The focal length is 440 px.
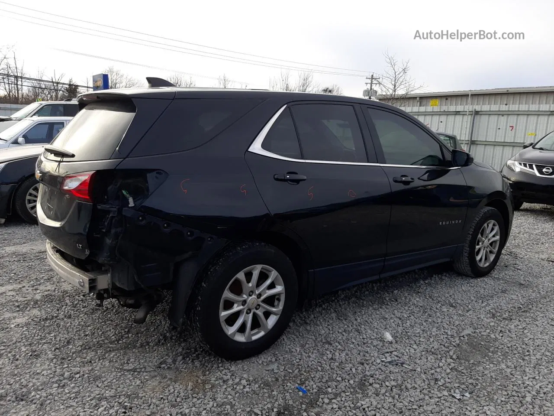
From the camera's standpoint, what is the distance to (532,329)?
357 cm

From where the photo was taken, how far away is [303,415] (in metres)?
2.46

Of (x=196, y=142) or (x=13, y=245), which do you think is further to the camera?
(x=13, y=245)

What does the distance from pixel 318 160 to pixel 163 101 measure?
118cm

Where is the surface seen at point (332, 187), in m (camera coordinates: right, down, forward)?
(0.41, -0.15, 3.25)

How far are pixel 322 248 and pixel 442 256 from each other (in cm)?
172

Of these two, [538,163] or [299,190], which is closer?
[299,190]

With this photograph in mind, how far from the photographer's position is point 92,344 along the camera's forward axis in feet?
10.2

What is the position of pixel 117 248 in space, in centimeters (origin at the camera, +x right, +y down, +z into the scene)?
(-91, 23, 249)

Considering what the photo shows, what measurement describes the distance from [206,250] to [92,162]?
85 centimetres

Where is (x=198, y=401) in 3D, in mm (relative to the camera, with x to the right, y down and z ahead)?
(-453, 1111, 2529)

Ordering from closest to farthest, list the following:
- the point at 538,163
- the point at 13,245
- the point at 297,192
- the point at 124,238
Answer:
1. the point at 124,238
2. the point at 297,192
3. the point at 13,245
4. the point at 538,163

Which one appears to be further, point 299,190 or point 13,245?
point 13,245

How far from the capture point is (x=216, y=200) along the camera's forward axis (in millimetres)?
2699

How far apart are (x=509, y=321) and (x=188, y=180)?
9.70 feet

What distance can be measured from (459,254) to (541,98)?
53.9ft

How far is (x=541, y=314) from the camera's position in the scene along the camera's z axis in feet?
12.7

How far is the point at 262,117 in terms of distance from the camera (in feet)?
9.98

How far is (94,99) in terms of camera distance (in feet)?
10.2

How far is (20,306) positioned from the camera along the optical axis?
12.1ft

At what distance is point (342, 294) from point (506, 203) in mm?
2265

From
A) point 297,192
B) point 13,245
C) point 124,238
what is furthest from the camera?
point 13,245

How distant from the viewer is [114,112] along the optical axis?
9.26 feet
